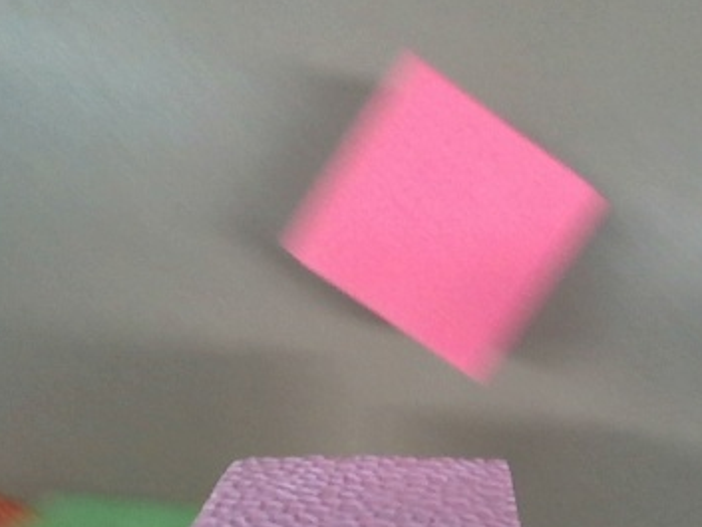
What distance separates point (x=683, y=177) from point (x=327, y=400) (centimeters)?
14.2 centimeters
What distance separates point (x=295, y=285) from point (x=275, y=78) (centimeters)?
6.7 centimeters
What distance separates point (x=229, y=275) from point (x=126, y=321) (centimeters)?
3.9 centimeters
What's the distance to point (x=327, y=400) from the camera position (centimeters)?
26.7 centimeters
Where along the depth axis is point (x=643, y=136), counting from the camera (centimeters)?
25.2 centimeters
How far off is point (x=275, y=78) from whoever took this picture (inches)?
10.2 inches
